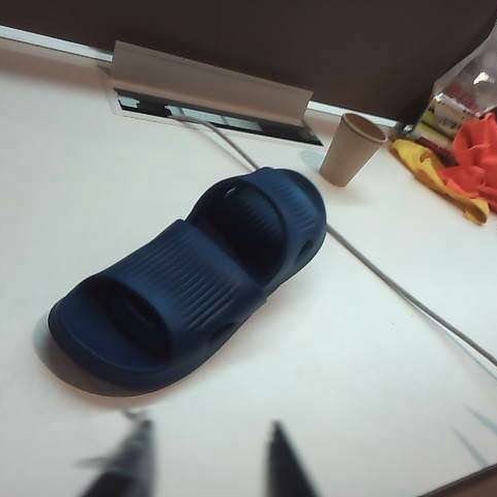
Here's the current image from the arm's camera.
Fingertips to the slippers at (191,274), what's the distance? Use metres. 0.297 m
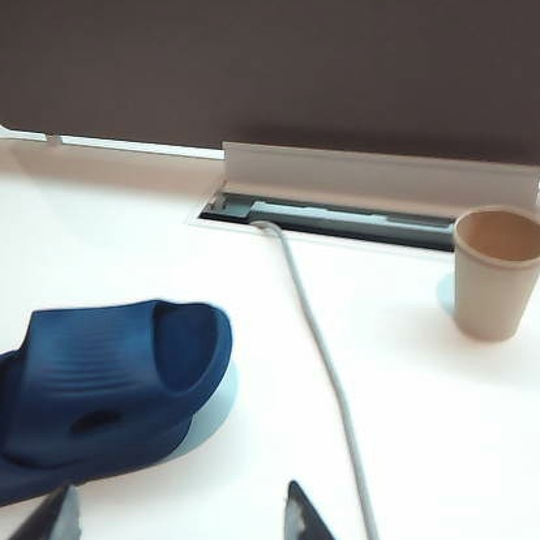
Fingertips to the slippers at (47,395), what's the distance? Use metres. 0.337 m
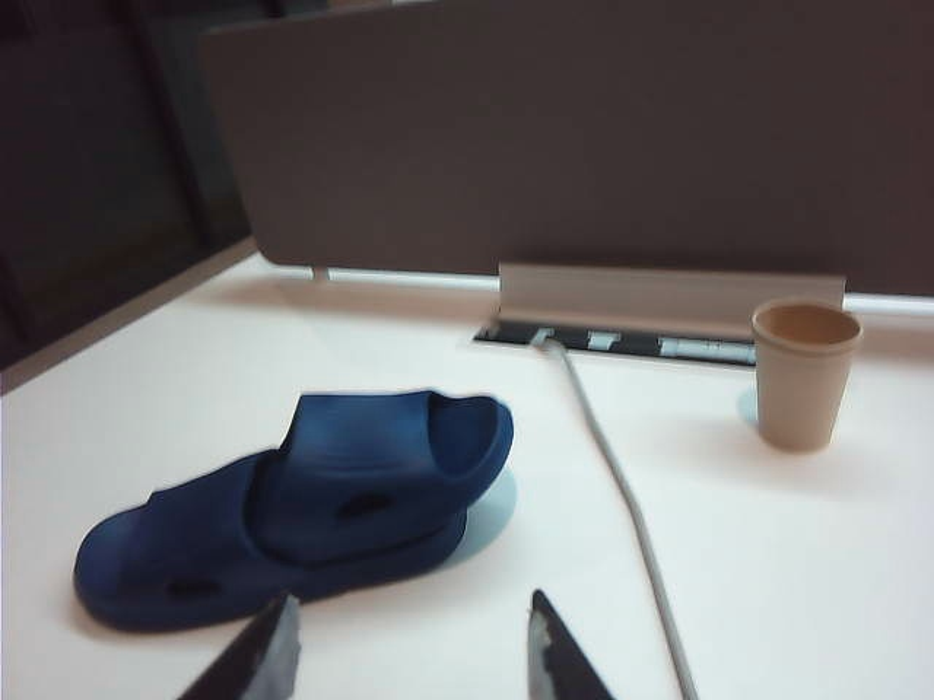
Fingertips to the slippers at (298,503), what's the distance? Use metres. 0.344 m
